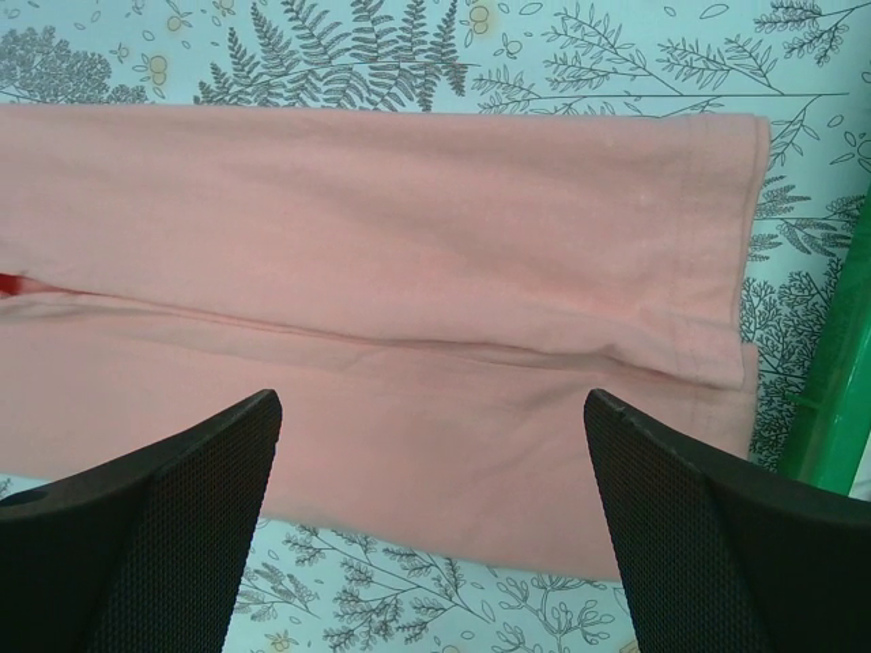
Estimate the left/right move needed to align the gripper with the green tray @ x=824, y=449. In inches, please. Return JSON. Count right as positive. -> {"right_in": 5.0}
Estimate how far from the lens the pink cloth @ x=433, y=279 is. In inches, please. Return JSON. -> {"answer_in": 10.4}
Is the gripper lined up with the pink cloth to within 1 inch? Return JSON. -> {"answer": false}
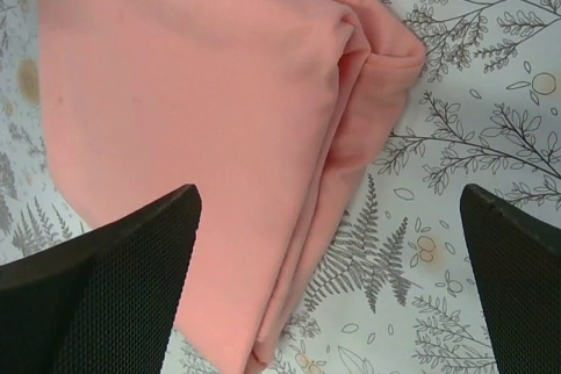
Estimate the left/right move needed to align the gripper with the pink cloth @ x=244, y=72. In inches, please. Return JSON. Count right as positive. -> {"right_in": -1.7}
Estimate how far from the lens the pink cloth is. In inches, please. Return JSON. -> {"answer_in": 8.7}
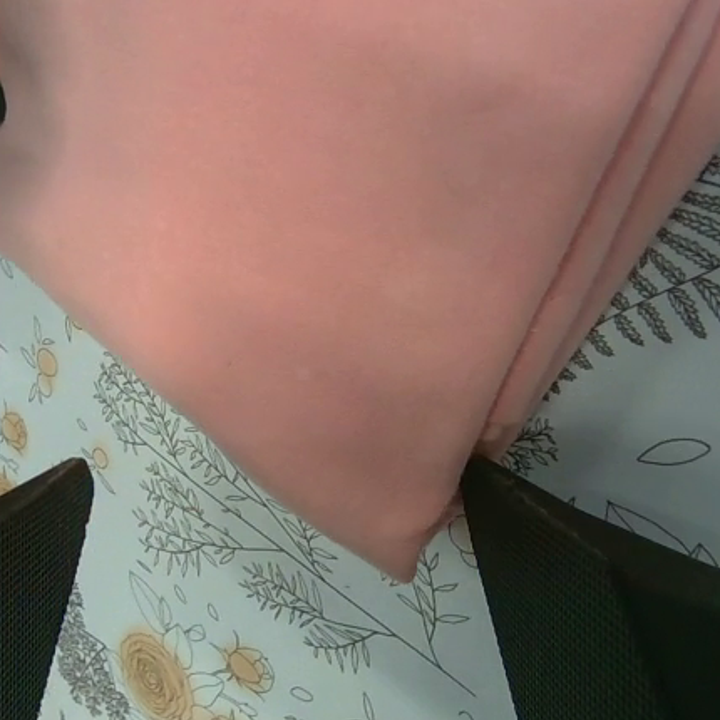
Estimate the left/right move needed to align the gripper with the pink cloth @ x=334, y=206. In inches, please. Return JSON. Positive means right. -> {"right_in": 0.5}
Estimate how far from the lens the pink cloth @ x=334, y=206 is. In inches, please. Return JSON. -> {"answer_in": 5.4}
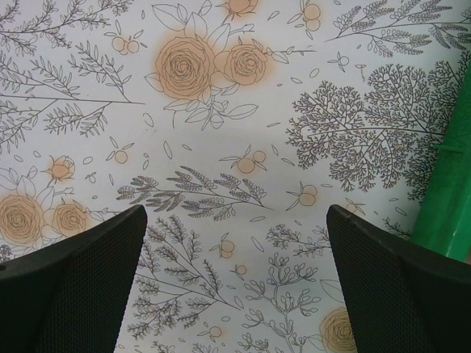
Estimate the left/right move needed to align the gripper with the green tray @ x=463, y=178. In inches, please. Return JSON. Count right as positive. -> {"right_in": 4.3}
Estimate how far from the lens the green tray is. In inches, please. Return JSON. -> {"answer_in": 6.0}
